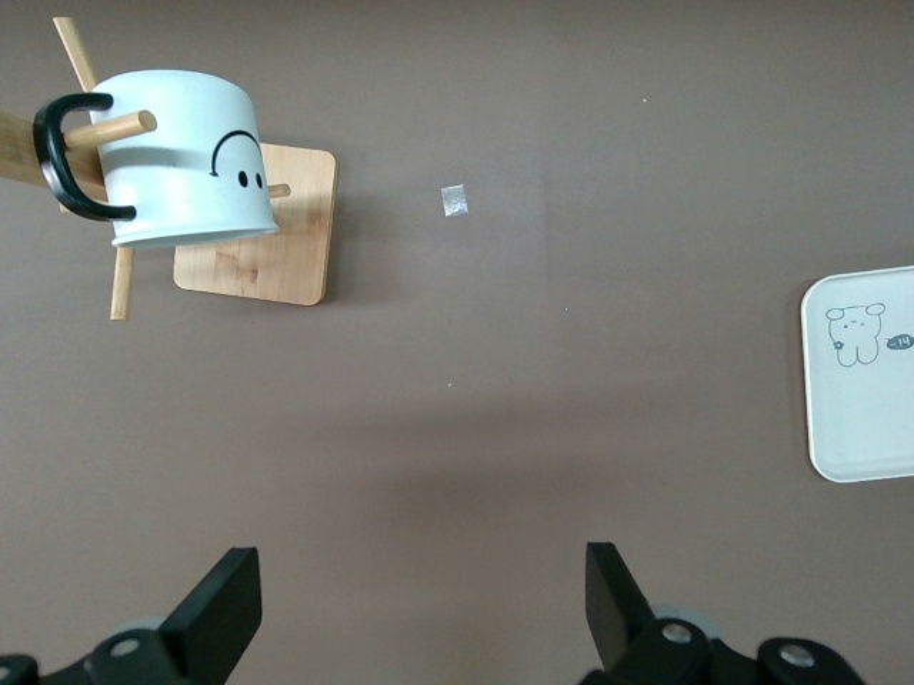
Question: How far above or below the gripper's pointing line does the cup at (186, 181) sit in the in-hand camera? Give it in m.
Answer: up by 0.141

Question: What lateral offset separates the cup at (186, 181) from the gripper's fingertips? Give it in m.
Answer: left by 0.140

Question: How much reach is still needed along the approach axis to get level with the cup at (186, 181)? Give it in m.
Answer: 0.148

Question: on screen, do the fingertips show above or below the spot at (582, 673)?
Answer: above

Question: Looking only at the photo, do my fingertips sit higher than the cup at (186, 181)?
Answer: no

